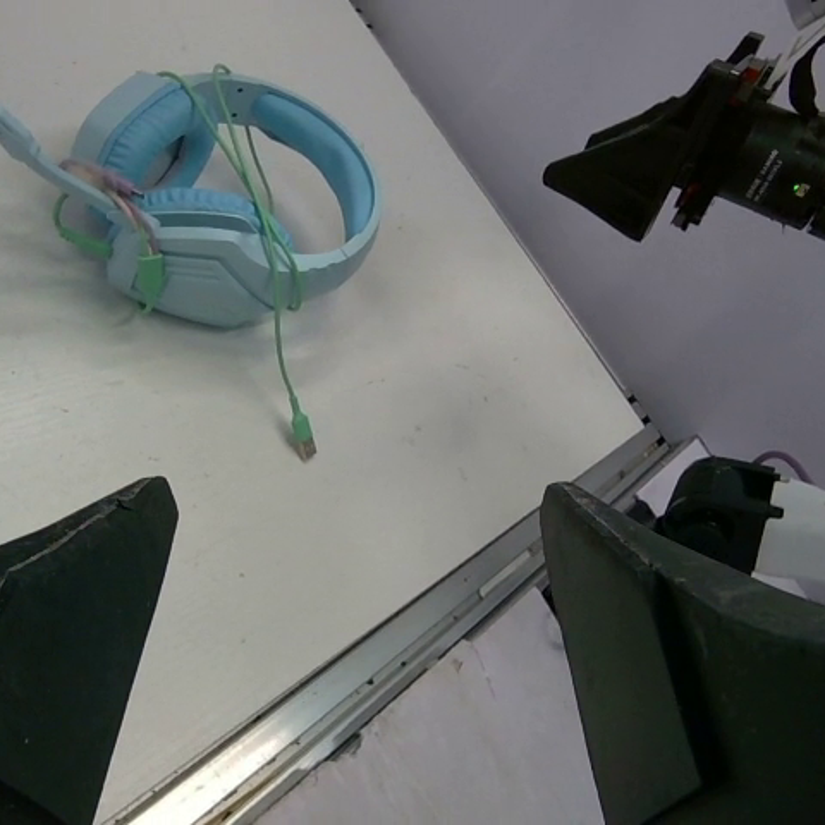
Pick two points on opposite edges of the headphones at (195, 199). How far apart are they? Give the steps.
True size ≈ 22.2 cm
Opposite edges: (57, 227), (370, 164)
Apparent size = √((370 - 57)² + (227 - 164)²) = 319 px
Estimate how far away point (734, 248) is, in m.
0.724
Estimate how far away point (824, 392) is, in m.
0.708
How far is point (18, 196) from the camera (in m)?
0.436
